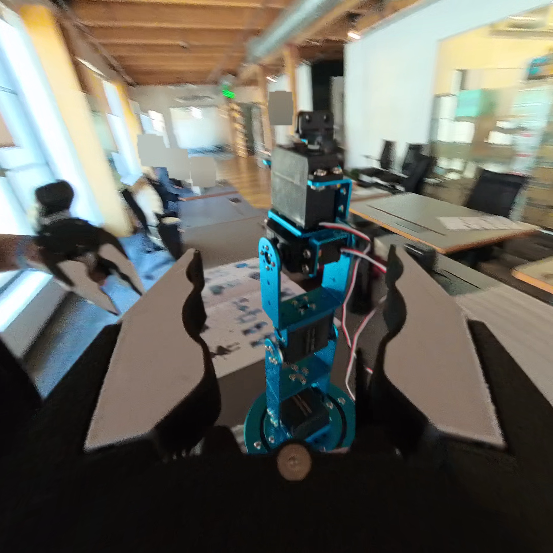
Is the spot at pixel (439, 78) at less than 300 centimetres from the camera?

No.

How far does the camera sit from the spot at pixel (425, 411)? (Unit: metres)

0.061 metres.

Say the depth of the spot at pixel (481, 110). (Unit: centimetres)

396.2 centimetres.

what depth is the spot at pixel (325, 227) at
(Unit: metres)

0.171 metres.

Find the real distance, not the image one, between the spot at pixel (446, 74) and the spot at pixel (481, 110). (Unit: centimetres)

87.9 centimetres.

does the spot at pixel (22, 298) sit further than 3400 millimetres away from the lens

No.

